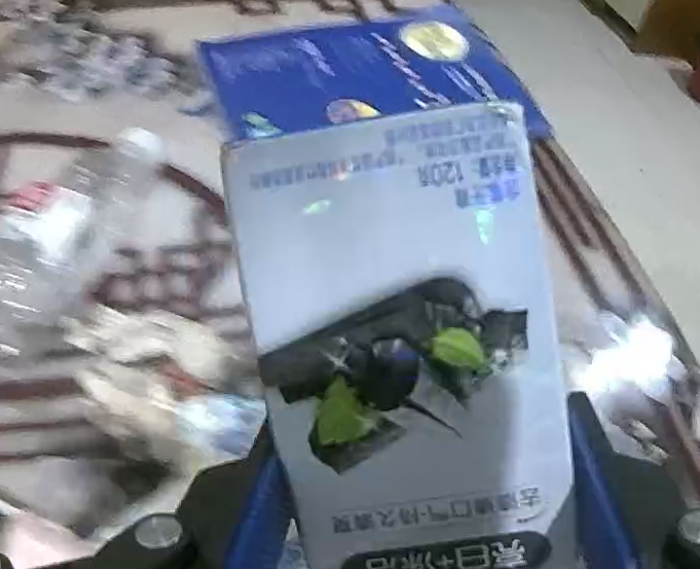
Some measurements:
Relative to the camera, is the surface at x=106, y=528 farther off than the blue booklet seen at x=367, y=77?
no
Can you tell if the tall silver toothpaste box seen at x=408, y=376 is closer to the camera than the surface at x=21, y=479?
yes
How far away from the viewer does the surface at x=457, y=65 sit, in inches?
I'd estimate 20.7 inches.
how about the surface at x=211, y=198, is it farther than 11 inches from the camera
yes
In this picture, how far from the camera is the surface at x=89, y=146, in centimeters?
Maybe 41.8 centimeters.
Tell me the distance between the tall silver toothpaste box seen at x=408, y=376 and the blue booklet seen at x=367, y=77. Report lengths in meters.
The distance is about 0.438 meters.
